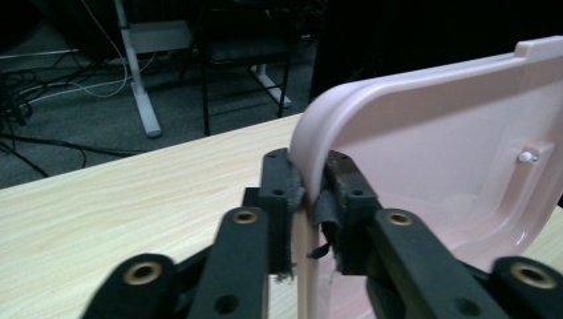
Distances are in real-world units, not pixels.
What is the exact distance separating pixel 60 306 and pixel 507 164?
41.9cm

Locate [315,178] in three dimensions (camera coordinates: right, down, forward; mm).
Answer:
(11, 6, 93)

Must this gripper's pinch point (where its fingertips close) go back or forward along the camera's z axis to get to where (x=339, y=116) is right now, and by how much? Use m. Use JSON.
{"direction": "back", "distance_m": 0.022}

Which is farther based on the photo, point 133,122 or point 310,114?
point 133,122

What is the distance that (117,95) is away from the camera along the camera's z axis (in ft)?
5.226

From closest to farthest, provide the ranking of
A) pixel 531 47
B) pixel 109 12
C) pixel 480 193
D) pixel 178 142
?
pixel 531 47, pixel 480 193, pixel 178 142, pixel 109 12

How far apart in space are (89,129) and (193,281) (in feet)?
5.239

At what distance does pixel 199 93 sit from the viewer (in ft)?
5.573

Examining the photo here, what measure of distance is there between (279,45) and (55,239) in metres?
1.170

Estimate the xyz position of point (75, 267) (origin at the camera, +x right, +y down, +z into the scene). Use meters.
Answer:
(-0.222, 0.116, 0.307)

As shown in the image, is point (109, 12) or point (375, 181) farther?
point (109, 12)

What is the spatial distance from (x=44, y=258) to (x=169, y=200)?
141 mm

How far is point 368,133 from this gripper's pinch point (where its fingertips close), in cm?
5.2

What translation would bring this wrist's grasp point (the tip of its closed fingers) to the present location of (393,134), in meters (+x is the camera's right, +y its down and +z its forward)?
(0.053, -0.021, 0.047)

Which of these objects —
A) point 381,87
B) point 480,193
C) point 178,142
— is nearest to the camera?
point 381,87

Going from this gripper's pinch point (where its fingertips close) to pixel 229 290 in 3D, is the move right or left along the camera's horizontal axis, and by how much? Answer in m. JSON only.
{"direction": "left", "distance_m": 0.019}

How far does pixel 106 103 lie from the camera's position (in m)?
1.530

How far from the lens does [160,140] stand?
4.519ft

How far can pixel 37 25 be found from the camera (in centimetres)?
154.6

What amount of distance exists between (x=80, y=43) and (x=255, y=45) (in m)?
1.076

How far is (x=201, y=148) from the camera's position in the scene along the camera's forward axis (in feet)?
1.518

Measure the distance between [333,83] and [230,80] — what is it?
2.304 feet

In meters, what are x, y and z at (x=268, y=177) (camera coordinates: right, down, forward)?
(-0.004, 0.005, 0.089)

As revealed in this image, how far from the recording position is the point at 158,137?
4.548 feet

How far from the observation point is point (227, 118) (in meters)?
1.554

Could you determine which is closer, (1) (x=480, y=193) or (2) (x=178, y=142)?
(1) (x=480, y=193)

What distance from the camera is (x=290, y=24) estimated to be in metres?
1.436
